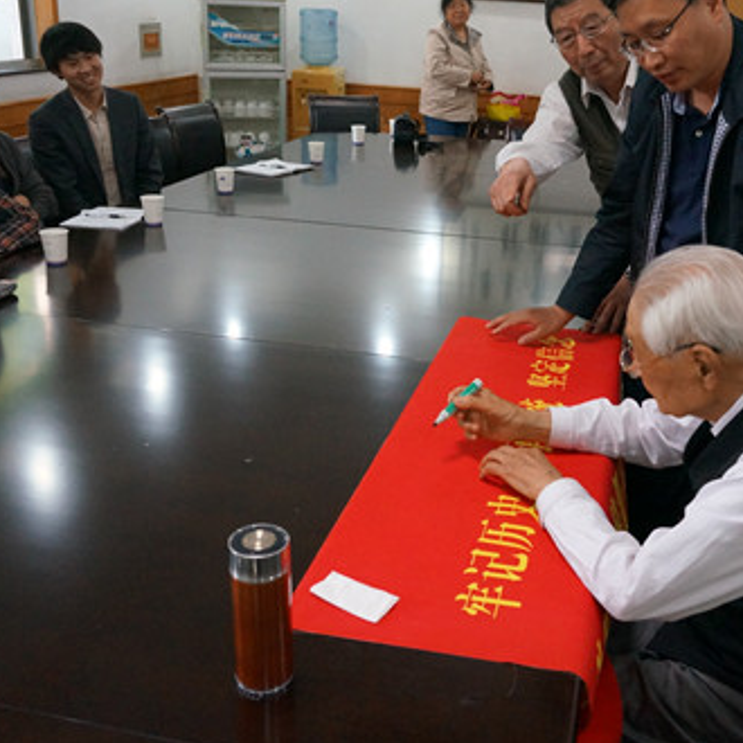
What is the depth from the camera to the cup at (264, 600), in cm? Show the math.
Edges: (257, 523), (267, 697)
Physical size across the view ≈ 19.4 cm
Apparent size = √((267 − 257)² + (697 − 523)²) = 174 px
Focal length ≈ 900 px
Distance = focal length × physical size / apparent size = 900 × 19.4 / 174 = 100.3 cm
